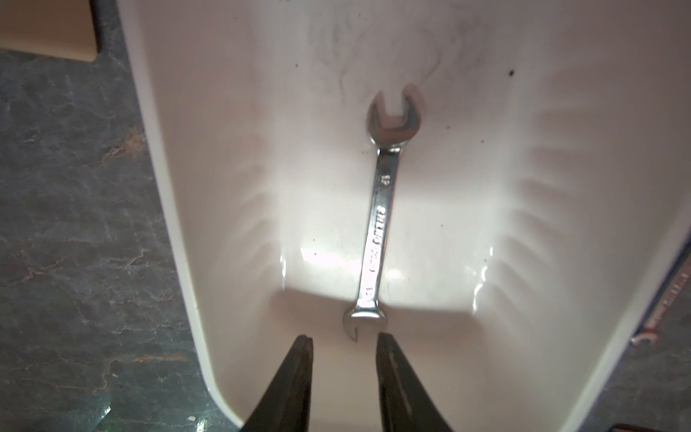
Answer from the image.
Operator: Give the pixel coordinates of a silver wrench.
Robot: 379,224
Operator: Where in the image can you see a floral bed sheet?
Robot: I can't find the floral bed sheet in this picture.
